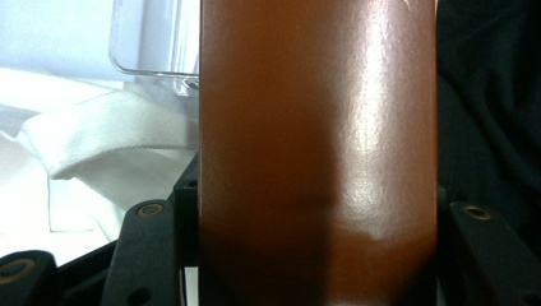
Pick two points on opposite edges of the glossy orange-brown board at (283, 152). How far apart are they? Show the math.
Actual size ≈ 5.7 cm
Endpoints: (200, 152), (435, 152)
Size in pixels = 435 − 200 = 235 px
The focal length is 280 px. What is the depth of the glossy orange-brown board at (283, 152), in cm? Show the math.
Distance from the camera = focal length × actual size ÷ size in pixels = 280 × 5.7 ÷ 235 = 6.8 cm
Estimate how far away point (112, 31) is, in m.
0.220
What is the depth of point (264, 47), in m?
0.067
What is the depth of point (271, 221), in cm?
6.8
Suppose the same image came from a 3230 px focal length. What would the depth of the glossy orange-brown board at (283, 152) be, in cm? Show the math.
Distance from the camera = focal length × actual size ÷ size in pixels = 3230 × 5.7 ÷ 235 = 78.3 cm
